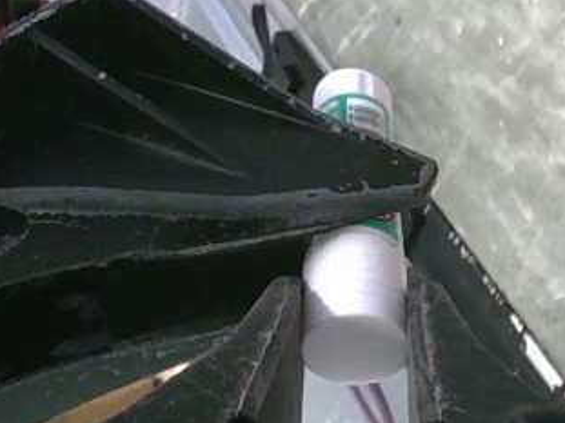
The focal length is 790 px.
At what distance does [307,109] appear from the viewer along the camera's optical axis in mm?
161

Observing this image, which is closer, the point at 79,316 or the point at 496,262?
the point at 79,316

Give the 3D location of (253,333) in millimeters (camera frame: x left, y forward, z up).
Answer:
(4, 113, -17)

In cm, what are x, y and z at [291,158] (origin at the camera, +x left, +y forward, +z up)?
(-0.2, 15.3, 1.0)

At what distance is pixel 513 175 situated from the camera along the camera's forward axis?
16.51 inches

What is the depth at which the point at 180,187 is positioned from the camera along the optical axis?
0.469ft

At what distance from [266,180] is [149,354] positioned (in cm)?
4.0

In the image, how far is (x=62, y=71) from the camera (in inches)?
5.99

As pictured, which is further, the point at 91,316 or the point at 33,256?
the point at 91,316

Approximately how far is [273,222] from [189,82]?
0.04m

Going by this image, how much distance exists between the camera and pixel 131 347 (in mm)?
153

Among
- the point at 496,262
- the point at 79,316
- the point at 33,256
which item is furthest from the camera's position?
the point at 496,262

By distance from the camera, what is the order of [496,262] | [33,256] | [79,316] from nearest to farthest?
1. [33,256]
2. [79,316]
3. [496,262]

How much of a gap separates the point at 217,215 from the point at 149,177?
0.61 inches

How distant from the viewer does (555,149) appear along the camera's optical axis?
1.272 feet

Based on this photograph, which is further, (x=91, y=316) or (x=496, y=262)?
(x=496, y=262)

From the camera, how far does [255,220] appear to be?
0.463 feet

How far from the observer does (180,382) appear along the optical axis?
0.316 feet

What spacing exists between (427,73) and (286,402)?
0.38 m

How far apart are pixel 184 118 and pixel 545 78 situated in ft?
0.90

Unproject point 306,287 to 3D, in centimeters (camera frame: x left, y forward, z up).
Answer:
(-0.5, 14.7, -1.4)

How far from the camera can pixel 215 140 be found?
0.504 ft

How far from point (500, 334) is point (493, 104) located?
0.14 meters
